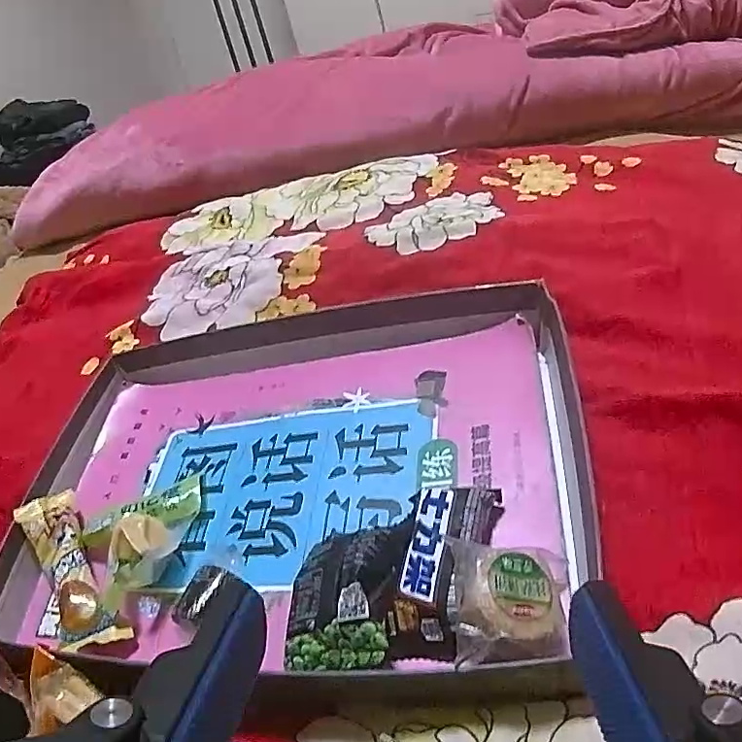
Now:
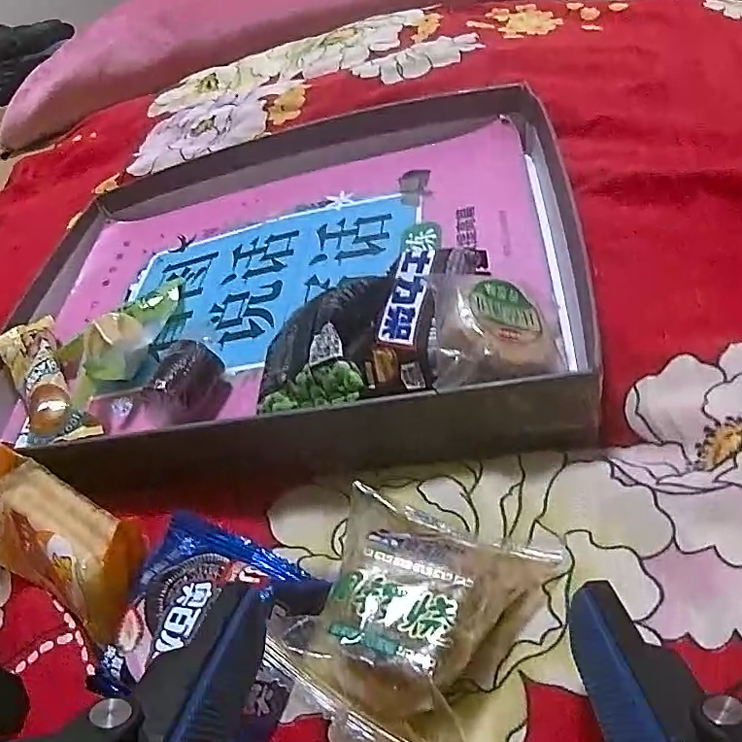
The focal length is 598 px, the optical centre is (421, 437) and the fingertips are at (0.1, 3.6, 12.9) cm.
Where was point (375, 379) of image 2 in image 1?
[397, 627]
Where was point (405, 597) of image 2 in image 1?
out of view
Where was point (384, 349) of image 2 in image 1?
[405, 602]
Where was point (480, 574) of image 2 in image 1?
out of view
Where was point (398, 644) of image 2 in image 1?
out of view
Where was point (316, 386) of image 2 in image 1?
[343, 639]
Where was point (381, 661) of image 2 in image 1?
out of view
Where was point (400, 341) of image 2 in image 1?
[421, 596]
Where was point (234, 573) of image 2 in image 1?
out of view
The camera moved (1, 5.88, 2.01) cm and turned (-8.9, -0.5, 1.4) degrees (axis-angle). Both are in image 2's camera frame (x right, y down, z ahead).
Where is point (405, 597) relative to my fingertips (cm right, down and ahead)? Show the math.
Same point in image 1: out of view, so can't triangulate
Depth by eye: about 13.9 cm
Right of the camera = (x - centre x) * depth / focal length = (405 - 421) * 13.9 / 598 = -0.4 cm
Down from the camera = (y - centre y) * depth / focal length = (597 - 437) * 13.9 / 598 = 3.7 cm
Offset = (right, down, depth) - fingertips = (-0.4, 3.7, 13.9) - (0.1, 3.6, 12.9) = (-0.5, 0.1, 1.0) cm
Between the fingers? maybe
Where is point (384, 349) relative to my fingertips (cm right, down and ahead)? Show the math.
Same point in image 1: (405, 602)
Lens distortion: small
With the camera's turn undone = (405, 602) rotated by (8.9, 0.5, -1.4) degrees = (413, 506)
Disparity in y = 506 - 349 = 157 px
Pixels from centre = 506 - 437 = 69 px
Depth = (focal length * move down - pixels from centre * move ahead) / disparity = (598 * 5.88 - 69 * 2.01) / 157 = (3516.24 - 138.69) / 157 = 3377.55 / 157 = 21.5 cm
Right of the camera = (x - centre x) * depth / focal length = (384 - 421) * 21.5 / 598 = -1.3 cm
Down from the camera = (y - centre y) * depth / focal length = (349 - 437) * 21.5 / 598 = -3.2 cm
Offset = (right, down, depth) - fingertips = (-1.3, -3.2, 21.5) - (0.1, 3.6, 12.9) = (-1.4, -6.8, 8.6) cm
Between the fingers? no
